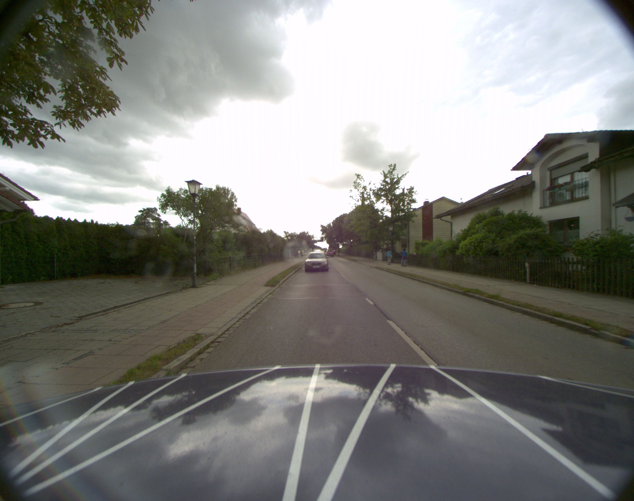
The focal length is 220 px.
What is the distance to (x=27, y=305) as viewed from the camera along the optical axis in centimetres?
592

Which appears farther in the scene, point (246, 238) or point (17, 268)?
point (246, 238)

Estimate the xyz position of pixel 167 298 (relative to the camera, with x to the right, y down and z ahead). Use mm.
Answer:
(-5090, 1539, 7500)

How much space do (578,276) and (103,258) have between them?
19.8 metres

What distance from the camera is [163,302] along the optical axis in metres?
6.97

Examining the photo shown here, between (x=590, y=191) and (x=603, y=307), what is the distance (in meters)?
7.47

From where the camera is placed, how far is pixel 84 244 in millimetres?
10943

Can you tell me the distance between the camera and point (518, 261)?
8.77 metres

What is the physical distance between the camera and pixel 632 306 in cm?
546

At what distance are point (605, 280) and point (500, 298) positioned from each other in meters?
2.48

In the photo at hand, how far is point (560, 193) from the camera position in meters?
11.5

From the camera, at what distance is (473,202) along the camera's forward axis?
740 inches

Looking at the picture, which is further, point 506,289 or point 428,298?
point 506,289

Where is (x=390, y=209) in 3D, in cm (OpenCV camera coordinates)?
(1060, -645, 3278)

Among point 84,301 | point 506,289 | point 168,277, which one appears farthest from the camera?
point 168,277

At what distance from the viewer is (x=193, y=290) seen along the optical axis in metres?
8.75

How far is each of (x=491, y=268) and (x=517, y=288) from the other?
2230 mm

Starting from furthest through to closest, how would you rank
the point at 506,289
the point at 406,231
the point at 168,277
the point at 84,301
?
1. the point at 406,231
2. the point at 168,277
3. the point at 506,289
4. the point at 84,301

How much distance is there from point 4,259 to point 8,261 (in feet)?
0.61

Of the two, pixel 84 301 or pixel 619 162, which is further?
pixel 619 162

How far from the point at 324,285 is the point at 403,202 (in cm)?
2305

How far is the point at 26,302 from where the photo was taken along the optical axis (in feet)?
20.5

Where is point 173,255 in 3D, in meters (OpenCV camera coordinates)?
(-7.44, 0.11, 11.46)
